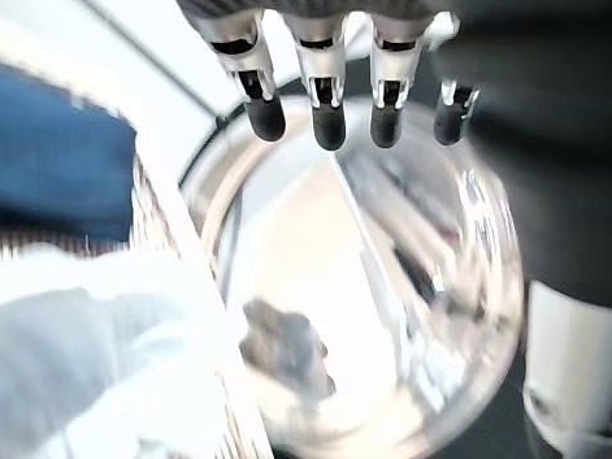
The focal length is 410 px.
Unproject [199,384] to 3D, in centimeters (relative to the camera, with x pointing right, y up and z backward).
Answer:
(-7.2, -10.6, -28.1)

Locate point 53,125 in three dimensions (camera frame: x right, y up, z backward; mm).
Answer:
(-162, 67, -284)

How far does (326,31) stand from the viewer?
0.113 m

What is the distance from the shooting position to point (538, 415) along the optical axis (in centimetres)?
12.7

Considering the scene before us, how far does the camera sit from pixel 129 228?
30.3 centimetres

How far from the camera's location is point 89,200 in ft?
0.946

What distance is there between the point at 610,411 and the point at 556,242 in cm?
7.0

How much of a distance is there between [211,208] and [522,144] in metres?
0.355

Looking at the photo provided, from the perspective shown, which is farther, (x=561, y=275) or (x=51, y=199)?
(x=51, y=199)

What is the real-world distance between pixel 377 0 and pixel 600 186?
0.163ft

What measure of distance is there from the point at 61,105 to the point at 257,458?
27.2 cm

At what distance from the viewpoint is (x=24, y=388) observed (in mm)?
216

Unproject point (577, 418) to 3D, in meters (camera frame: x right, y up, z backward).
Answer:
(0.084, -0.058, -0.117)

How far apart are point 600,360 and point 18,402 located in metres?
0.252

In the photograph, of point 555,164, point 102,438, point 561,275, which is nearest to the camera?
point 555,164

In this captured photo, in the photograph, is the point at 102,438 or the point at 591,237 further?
the point at 102,438

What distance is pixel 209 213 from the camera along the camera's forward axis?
395mm

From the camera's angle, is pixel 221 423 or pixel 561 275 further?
pixel 221 423

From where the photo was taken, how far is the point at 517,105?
6.1 centimetres

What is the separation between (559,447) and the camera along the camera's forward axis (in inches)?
5.16

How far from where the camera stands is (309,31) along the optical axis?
4.38 inches

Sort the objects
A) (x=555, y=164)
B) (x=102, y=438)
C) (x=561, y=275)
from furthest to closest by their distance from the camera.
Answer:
(x=102, y=438) > (x=561, y=275) > (x=555, y=164)

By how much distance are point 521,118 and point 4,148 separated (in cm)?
29.3
